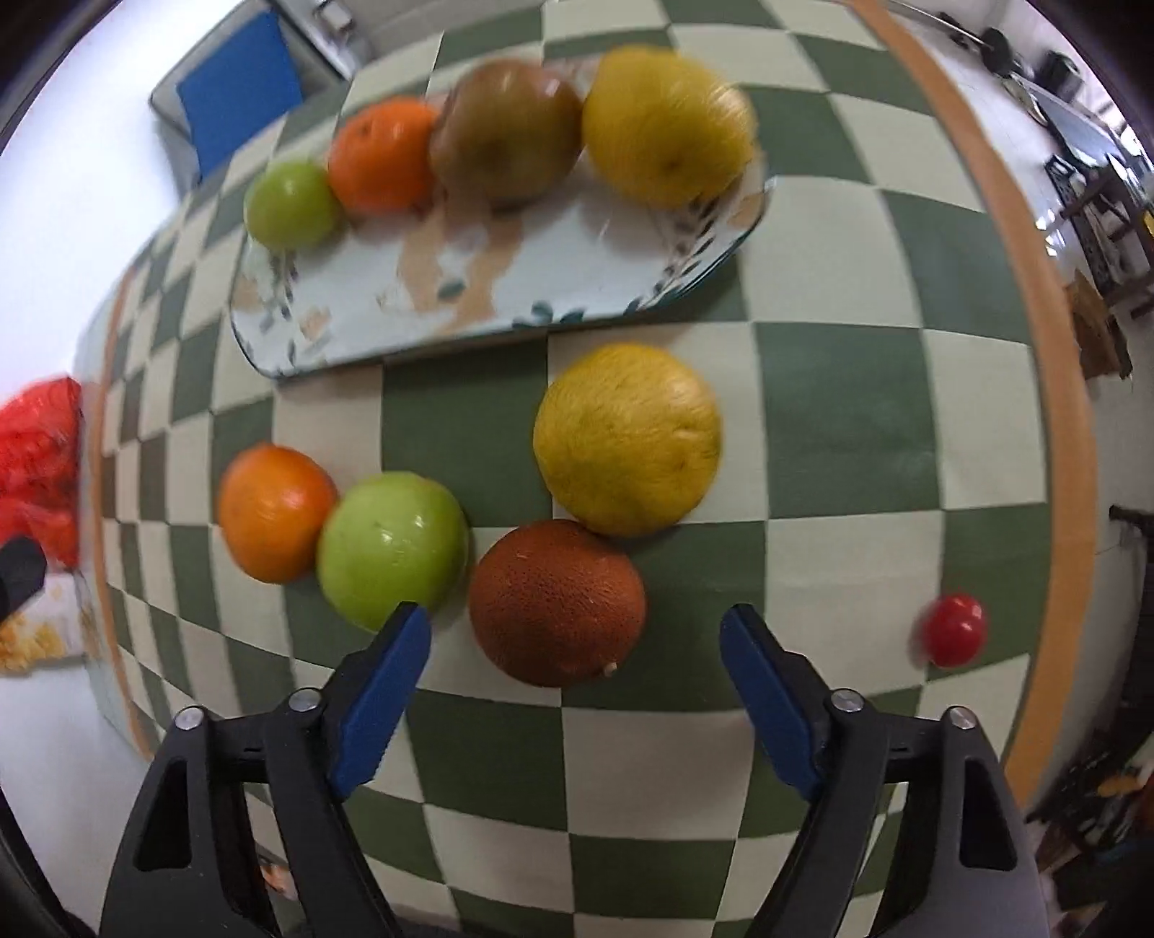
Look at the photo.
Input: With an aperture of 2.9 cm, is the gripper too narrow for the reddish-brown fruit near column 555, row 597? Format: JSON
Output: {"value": true}
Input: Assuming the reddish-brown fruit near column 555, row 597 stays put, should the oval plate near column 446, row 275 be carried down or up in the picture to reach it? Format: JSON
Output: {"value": "down"}
